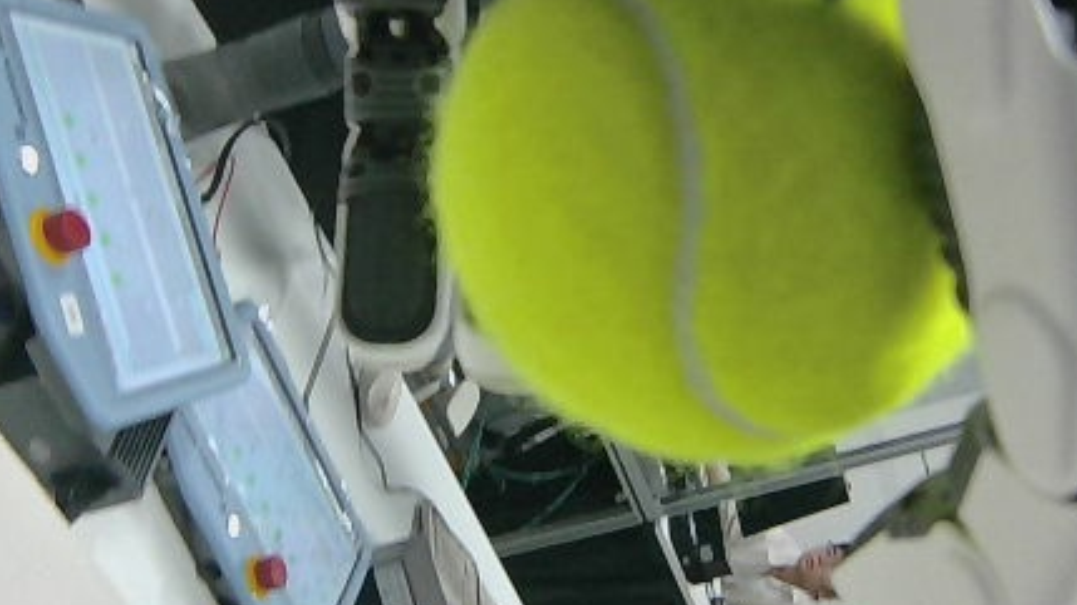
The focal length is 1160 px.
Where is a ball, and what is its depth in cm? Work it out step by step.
Pixel: (689, 239)
Opposite edges: (443, 242), (914, 139)
Span in the image = √((914 - 443)² + (242 - 139)²) = 482 px
True span ≈ 4.4 cm
Depth = focal length · true span / span in the image = 1160 · 4.4 / 482 = 10.6 cm
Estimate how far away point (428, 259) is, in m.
0.182
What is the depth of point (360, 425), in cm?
116.0
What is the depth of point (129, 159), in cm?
71.6
